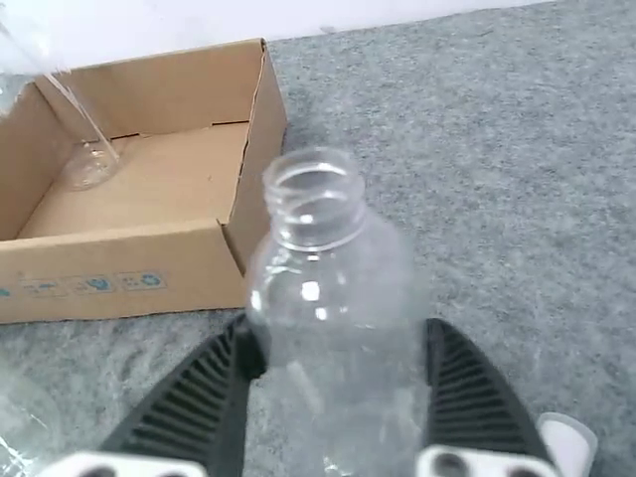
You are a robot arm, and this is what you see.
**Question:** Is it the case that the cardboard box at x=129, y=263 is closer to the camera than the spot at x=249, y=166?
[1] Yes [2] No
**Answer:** [1] Yes

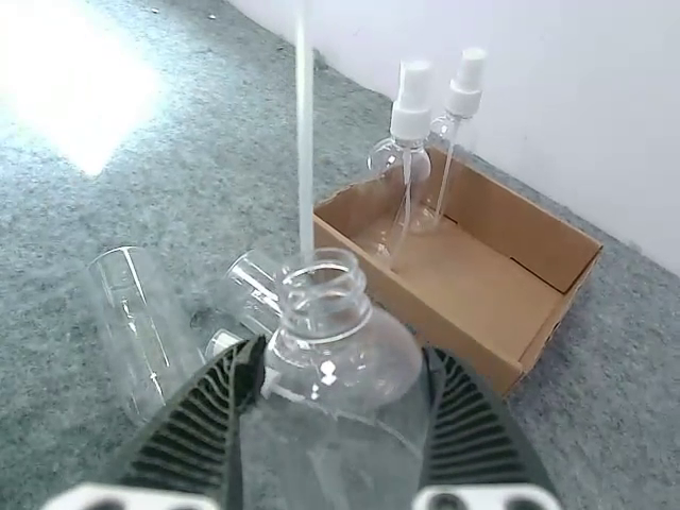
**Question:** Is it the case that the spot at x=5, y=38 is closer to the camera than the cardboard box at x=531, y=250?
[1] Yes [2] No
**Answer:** [2] No

